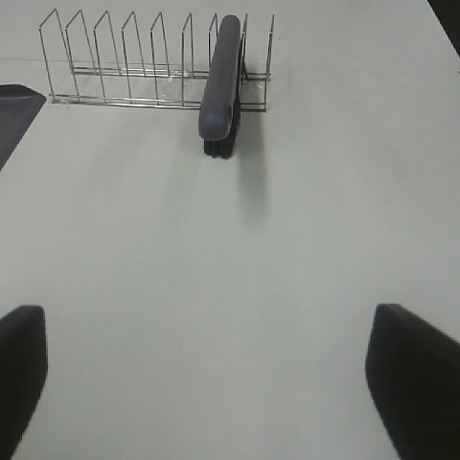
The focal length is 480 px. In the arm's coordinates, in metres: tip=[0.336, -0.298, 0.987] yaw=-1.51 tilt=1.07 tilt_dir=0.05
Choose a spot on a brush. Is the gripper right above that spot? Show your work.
Brush: at (218, 80)
Spot straight below the gripper: below the image
Offset right in the image ≈ 0.024 m
Offset up in the image ≈ 0.363 m
Image right, in the arm's axes = (cos(yaw), sin(yaw)) = (cos(-1.51), sin(-1.51)) = (0.061, -0.998)
Image up, in the arm's axes = (-sin(yaw), cos(yaw)) = (0.998, 0.061)
Move = offset right · image right + offset up · image up = 0.024 · (0.061, -0.998) + 0.363 · (0.998, 0.061) = (0.364, -0.002) m
Goal = tip + move = (0.336, -0.298) + (0.364, -0.002) = (0.700, -0.300) m
Length of the move = √(0.364² + (-0.002)²) = 0.364 m
Lined up (within 0.02 m)? 0.364 ≥ 0.02, so no
